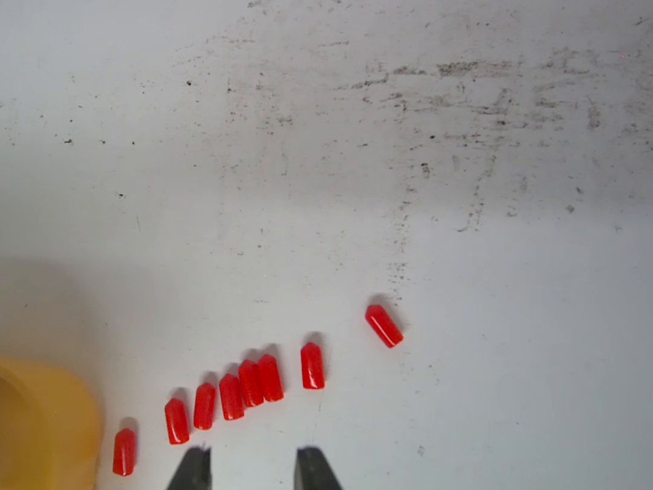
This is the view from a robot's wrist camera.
1. Are the camera and the spot at pixel (x=239, y=58) separated by more than 7 inches? (yes/no)
Yes
2. How far do you reckon the scuffed white table at (x=288, y=131) is from the spot at pixel (x=338, y=302)?
Around 4.2 inches
3. Please estimate how far the spot at pixel (x=239, y=58) lies from the spot at pixel (x=52, y=167).
Around 5.9 inches
4. Find the distance between the spot at pixel (x=51, y=172) and the spot at pixel (x=75, y=419).
Around 6.2 inches
5. How far away from the viewer does the spot at pixel (x=52, y=167) sit?
Around 10.0 inches
6. What is the true 3D distance from the spot at pixel (x=210, y=391) to the spot at pixel (x=387, y=36)?
Around 9.3 inches
7. Relative to the camera, is the spot at pixel (x=75, y=419) nearer than the spot at pixel (x=51, y=172)? (yes/no)
Yes
8. At what distance from the camera does the scuffed white table at (x=288, y=131) appear?
Around 10.4 inches
